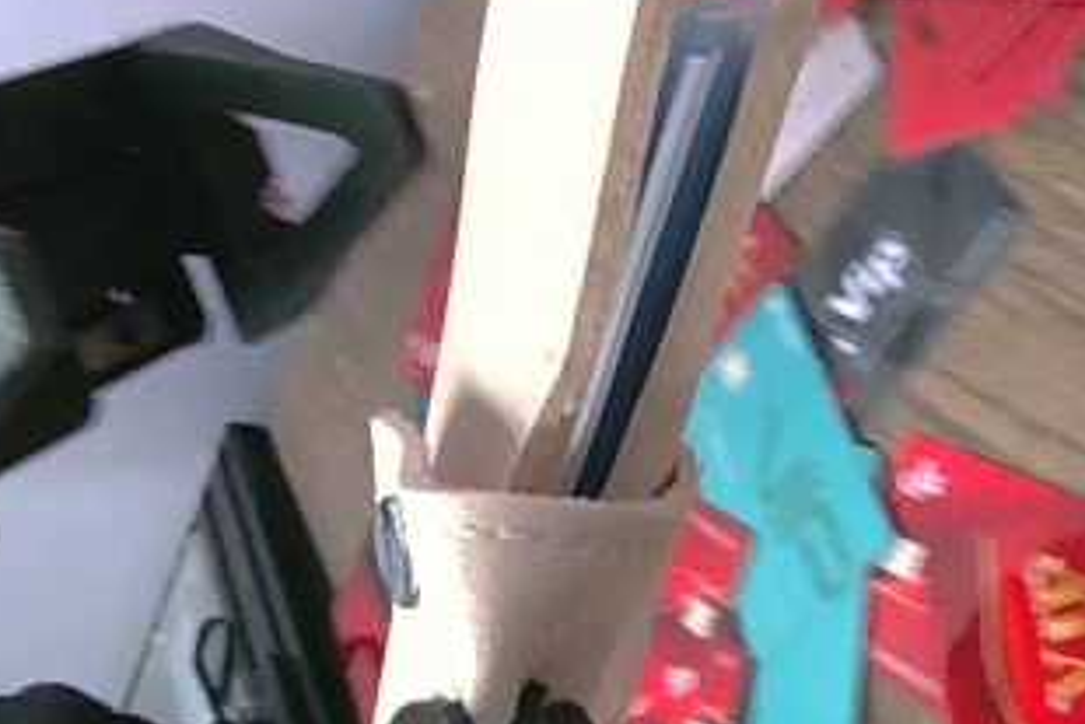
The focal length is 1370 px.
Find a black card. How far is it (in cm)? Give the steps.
Pixel: (932, 225)
Opposite edges: (827, 352), (979, 156)
Apparent size = √((979 − 827)² + (352 − 156)²) = 248 px
Real size ≈ 6.1 cm
Distance = focal length × real size ÷ apparent size = 1370 × 6.1 ÷ 248 = 33.7 cm
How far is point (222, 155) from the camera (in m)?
0.27
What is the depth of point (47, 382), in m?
0.25
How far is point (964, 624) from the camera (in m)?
0.28
